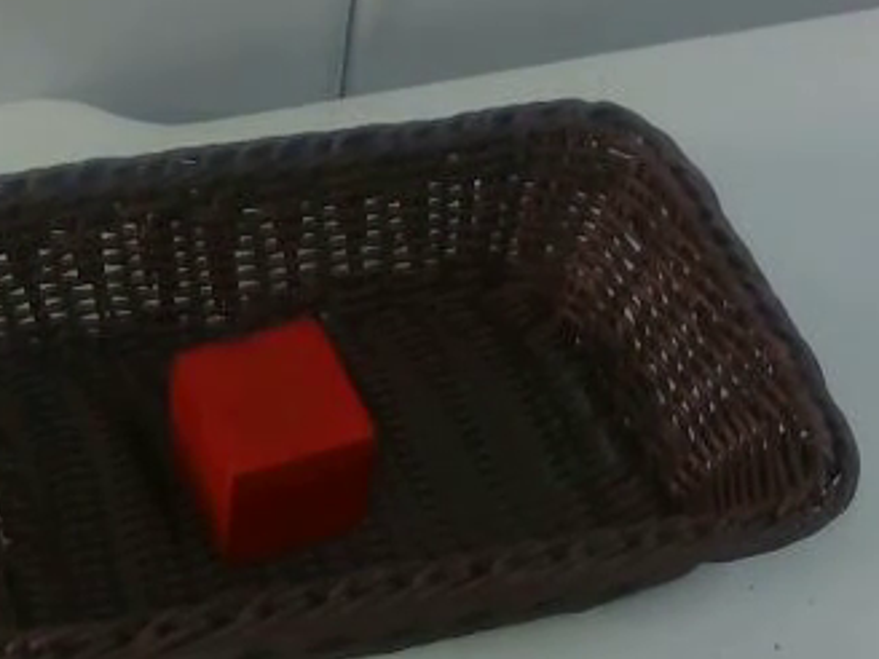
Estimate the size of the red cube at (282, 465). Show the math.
Physical size ≈ 6.7 cm
Opposite edges: (241, 341), (308, 542)
Apparent size = sqrt((308 - 241)^2 + (542 - 341)^2) = 212 px
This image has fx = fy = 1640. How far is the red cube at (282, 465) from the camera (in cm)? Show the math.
Distance = focal length * physical size / apparent size = 1640 * 6.7 / 212 = 51.8 cm
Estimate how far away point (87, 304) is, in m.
0.569
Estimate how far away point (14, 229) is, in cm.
54.6
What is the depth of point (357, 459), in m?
0.499
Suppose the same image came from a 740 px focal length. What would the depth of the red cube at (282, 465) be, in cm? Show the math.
Distance = focal length * physical size / apparent size = 740 * 6.7 / 212 = 23.4 cm
